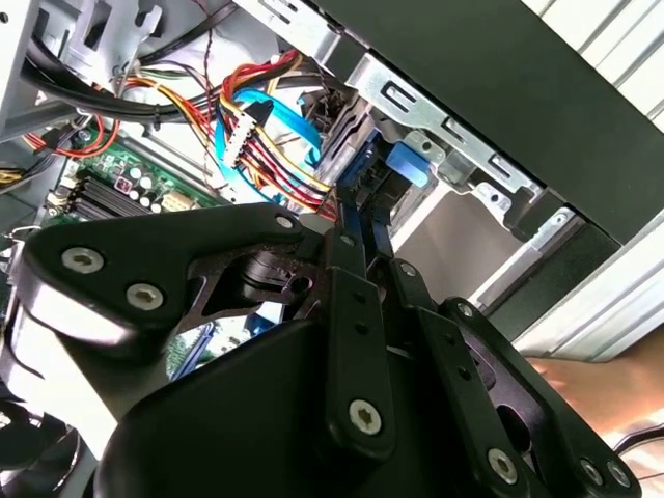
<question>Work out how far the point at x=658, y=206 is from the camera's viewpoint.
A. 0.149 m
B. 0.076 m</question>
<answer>A. 0.149 m</answer>
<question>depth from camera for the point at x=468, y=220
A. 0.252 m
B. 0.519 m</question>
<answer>A. 0.252 m</answer>
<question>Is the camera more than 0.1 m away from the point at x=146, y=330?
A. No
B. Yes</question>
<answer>A. No</answer>
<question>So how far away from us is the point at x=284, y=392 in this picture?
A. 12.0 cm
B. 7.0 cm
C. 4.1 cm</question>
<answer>B. 7.0 cm</answer>
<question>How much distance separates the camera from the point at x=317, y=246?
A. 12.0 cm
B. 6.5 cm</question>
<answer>A. 12.0 cm</answer>
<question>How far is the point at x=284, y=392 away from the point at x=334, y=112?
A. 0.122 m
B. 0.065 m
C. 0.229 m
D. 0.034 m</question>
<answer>C. 0.229 m</answer>
